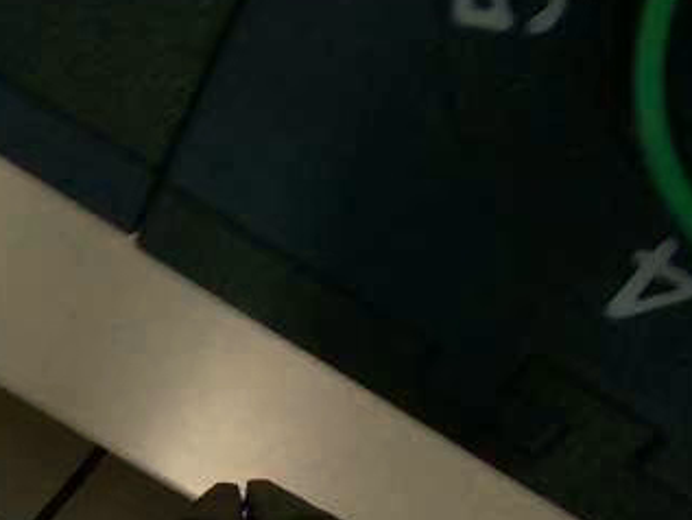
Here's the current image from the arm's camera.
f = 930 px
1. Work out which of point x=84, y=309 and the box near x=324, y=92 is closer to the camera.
The box near x=324, y=92
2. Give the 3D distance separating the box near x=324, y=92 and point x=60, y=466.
Approx. 341 mm
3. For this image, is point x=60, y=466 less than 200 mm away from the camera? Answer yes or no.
No
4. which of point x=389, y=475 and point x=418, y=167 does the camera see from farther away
Point x=389, y=475
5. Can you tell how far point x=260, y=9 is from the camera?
Approx. 99 mm
